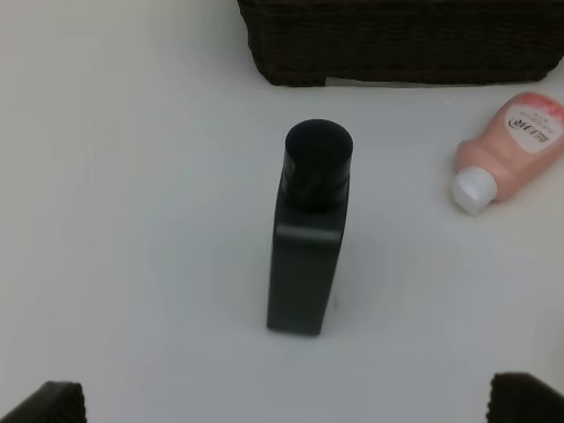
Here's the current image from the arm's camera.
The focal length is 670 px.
Q1. At what distance from the camera does the bottle at (305, 236) appear? Report lengths in inches. Reply in plain English.
A1. The bottle at (305, 236) lies at roughly 12.5 in from the camera.

Q2. I'm trying to tell which is farther from the camera, the dark basket at (407, 25) or the point at (397, 345). Reply in plain English.
A2. Depth comparison of the dark basket at (407, 25) and the point at (397, 345): the farther is the dark basket at (407, 25).

Q3. What is the depth value of the pink tube at (517, 146)? Report lengths in inches. Reply in plain English.
A3. The depth at the pink tube at (517, 146) is 18.5 in.

Q4. How far off is the point at (545, 84) from whoever took this picture? Report lengths in inches. Reply in plain English.
A4. In this image, the depth of the point at (545, 84) is roughly 22.0 in.

Q5. Estimate how far the dark basket at (407, 25) lies from the bottle at (305, 236) in the physical scene. Report lengths in inches. Reply in plain English.
A5. The real-world distance between the bottle at (305, 236) and the dark basket at (407, 25) is approximately 9.1 in.

Q6. Give me the range from the camera to the point at (198, 22). Report lengths in inches. Reply in plain English.
A6. The point at (198, 22) sits 22.7 in from the camera.

Q7. How far back from the lens is the point at (423, 98)? Report lengths in inches. Reply in plain English.
A7. From the viewpoint of this photo, the point at (423, 98) is 21.2 in away.

Q8. I'd like to know the distance between the point at (366, 353) and the pink tube at (517, 146). Report lengths in inches. Reply in plain English.
A8. The real-world distance between the point at (366, 353) and the pink tube at (517, 146) is approximately 7.3 in.

